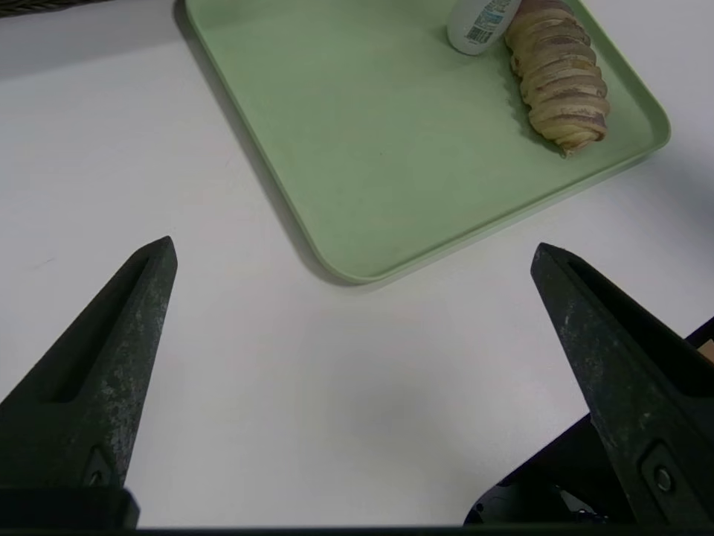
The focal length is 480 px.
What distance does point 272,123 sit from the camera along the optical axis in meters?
0.336

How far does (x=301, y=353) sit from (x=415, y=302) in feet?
0.281

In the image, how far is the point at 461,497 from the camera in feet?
0.940

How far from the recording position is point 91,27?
32.2cm

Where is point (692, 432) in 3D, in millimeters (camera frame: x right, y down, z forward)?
(50, 25, 75)

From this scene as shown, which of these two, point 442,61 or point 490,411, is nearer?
point 490,411

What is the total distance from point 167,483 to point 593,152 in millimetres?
414

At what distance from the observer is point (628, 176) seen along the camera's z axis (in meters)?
0.436

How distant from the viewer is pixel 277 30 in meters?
0.369

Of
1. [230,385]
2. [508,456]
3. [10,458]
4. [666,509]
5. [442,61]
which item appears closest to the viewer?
[10,458]

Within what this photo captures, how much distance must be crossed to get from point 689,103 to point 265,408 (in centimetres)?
51.3

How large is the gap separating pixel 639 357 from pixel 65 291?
27.2 cm

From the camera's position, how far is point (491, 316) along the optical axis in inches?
13.34

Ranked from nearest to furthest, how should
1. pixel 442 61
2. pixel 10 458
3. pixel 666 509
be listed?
pixel 10 458 < pixel 666 509 < pixel 442 61

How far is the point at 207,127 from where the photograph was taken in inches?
12.69

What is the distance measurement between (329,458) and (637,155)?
1.192 feet

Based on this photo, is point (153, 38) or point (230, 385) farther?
point (153, 38)

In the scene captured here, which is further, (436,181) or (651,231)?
(651,231)

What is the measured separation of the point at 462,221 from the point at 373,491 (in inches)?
7.66

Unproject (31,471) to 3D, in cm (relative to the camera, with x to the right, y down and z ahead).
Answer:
(-4.3, 2.7, 6.0)

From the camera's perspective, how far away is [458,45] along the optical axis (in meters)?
0.418

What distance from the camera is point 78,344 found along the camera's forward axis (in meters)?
0.081

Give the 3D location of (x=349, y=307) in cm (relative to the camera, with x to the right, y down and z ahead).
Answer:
(-0.5, 2.5, 30.7)
